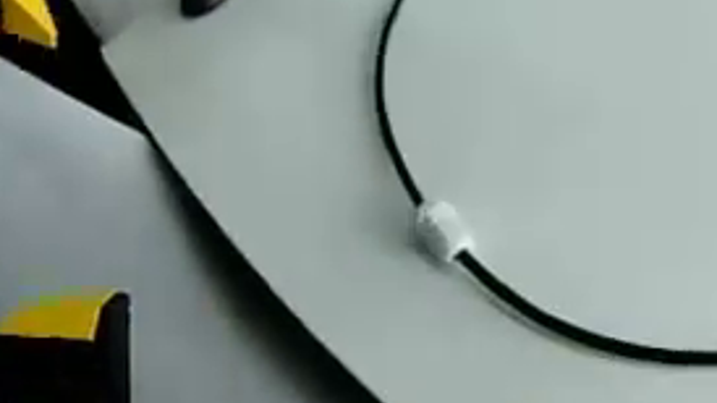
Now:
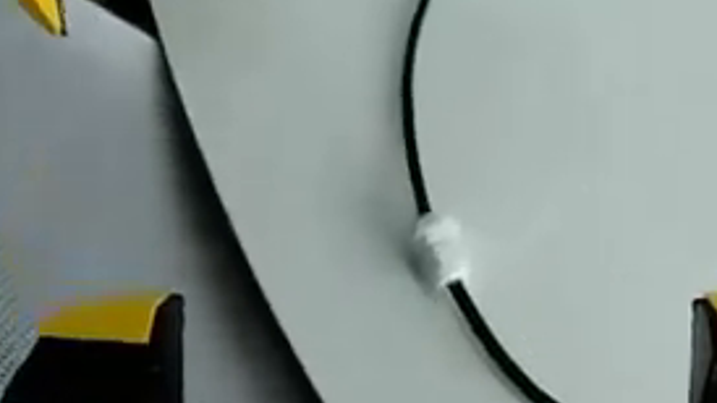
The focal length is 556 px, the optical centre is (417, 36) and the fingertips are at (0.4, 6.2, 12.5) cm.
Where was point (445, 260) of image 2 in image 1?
[449, 237]
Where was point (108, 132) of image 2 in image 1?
[118, 208]
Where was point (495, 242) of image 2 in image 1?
[494, 216]
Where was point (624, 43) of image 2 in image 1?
[563, 38]
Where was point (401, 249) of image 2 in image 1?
[408, 238]
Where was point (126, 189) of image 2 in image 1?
[145, 252]
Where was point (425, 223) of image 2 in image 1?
[423, 210]
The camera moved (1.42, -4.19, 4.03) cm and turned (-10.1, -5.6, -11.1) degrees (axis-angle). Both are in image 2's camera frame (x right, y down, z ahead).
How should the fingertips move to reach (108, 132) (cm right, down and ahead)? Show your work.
Match in image 1: (118, 208)
Lens distortion: significant, but it mostly cancels in the depth
Corrected for the turn = (118, 208) rotated by (10.1, 5.6, 11.1) degrees = (176, 50)
Shift in y = 50 - 132 = -82 px
Pixels from centre = 50 - 36 = 14 px
Depth = (focal length * move down - pixels from centre * move ahead) / shift = (556 * (-4.19) - 14 * 4.03) / (-82) = (-2329.64 - 56.42) / (-82) = -2386.06 / (-82) = 29.1 cm
Right of the camera ≈ -18.4 cm
Down from the camera ≈ 5.7 cm
Offset = (right, down, depth) - fingertips = (-18.4, 5.7, 29.1) - (0.4, 6.2, 12.5) = (-18.8, -0.5, 16.6) cm
Would the fingertips close on that exact spot? no
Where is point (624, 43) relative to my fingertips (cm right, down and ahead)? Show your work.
Match in image 1: (563, 38)
Lens distortion: small
Corrected for the turn = (563, 38) rotated by (10.1, 5.6, 11.1) degrees = (631, -27)
Shift in y = -27 - 43 = -70 px
Pixels from centre = -27 - 36 = -63 px
Depth = (focal length * move down - pixels from centre * move ahead) / shift = (556 * (-4.19) - (-63) * 4.03) / (-70) = (-2329.64 - (-253.89)) / (-70) = -2075.75 / (-70) = 29.7 cm
Right of the camera ≈ 11.6 cm
Down from the camera ≈ 0.4 cm
Offset = (right, down, depth) - fingertips = (11.6, 0.4, 29.7) - (0.4, 6.2, 12.5) = (11.2, -5.8, 17.2) cm
Would the fingertips close on that exact spot? no
